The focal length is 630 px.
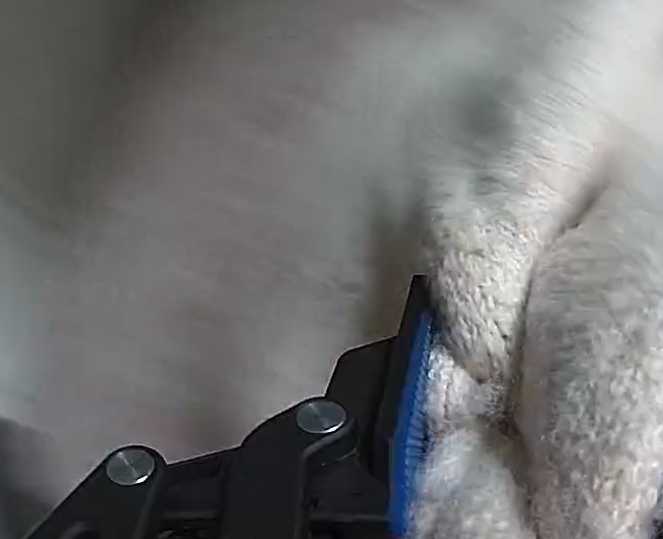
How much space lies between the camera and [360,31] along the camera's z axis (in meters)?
0.616

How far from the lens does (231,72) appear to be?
83.1cm

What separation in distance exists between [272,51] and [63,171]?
0.885 meters

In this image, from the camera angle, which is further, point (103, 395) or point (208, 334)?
point (103, 395)

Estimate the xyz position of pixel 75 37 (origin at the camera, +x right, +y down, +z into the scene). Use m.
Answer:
(-0.694, -0.549, 1.475)

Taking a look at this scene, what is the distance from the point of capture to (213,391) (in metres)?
0.528

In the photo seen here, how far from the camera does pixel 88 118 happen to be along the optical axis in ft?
4.887

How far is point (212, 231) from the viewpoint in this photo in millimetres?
648

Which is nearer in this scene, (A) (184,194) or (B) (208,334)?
(B) (208,334)

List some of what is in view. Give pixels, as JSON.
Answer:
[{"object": "cream garment", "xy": [575, 331]}]

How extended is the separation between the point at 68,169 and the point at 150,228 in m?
0.791

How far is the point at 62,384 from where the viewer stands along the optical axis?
31.76 inches

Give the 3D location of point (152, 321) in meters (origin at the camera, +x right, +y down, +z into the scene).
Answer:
(-0.196, 0.061, 0.669)

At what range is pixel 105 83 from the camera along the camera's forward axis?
1.529 meters

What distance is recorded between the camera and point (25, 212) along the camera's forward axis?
134.9cm

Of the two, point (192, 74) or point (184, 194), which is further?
point (192, 74)

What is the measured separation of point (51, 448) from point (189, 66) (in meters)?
0.623

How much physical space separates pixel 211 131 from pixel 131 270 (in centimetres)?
20.1
